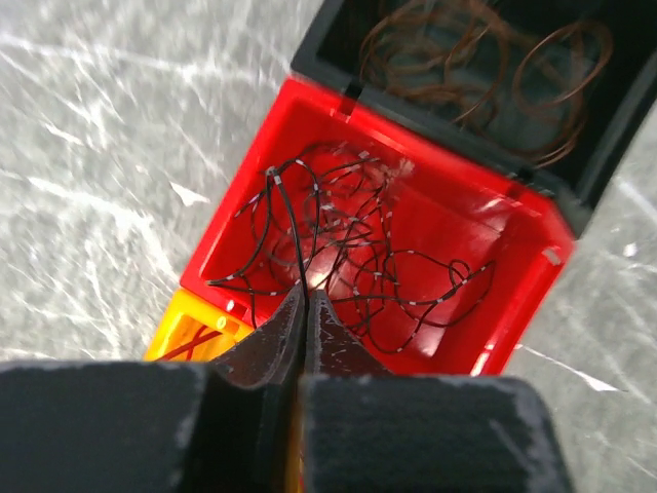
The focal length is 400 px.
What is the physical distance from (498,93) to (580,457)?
0.24 m

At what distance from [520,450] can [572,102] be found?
0.29 meters

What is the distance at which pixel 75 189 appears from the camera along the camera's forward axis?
0.29 metres

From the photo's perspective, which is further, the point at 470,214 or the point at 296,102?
the point at 470,214

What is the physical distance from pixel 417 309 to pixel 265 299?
0.10m

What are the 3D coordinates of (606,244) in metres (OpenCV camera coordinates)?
(0.178, -0.003, 0.254)

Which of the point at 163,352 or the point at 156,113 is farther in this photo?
the point at 156,113

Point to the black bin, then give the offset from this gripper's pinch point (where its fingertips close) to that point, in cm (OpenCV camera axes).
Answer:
(606, 123), offset (15.8, -8.6, 6.7)

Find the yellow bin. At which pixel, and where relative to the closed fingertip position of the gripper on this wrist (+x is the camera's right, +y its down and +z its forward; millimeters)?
(185, 329), offset (-67, 24, 57)

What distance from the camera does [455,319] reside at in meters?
0.26

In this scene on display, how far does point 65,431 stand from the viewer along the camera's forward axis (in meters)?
0.03

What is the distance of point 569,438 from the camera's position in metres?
0.26

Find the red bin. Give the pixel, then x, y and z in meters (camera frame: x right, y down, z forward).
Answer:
(518, 257), at (0.112, 0.005, 0.233)

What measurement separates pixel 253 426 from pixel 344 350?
0.04m

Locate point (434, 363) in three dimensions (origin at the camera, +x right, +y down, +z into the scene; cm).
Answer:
(7.0, 7.4, 25.9)

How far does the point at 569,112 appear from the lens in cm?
25.4

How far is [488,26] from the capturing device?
0.843 ft

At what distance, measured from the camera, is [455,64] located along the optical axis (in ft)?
0.85

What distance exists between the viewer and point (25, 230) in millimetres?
299

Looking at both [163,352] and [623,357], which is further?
[623,357]
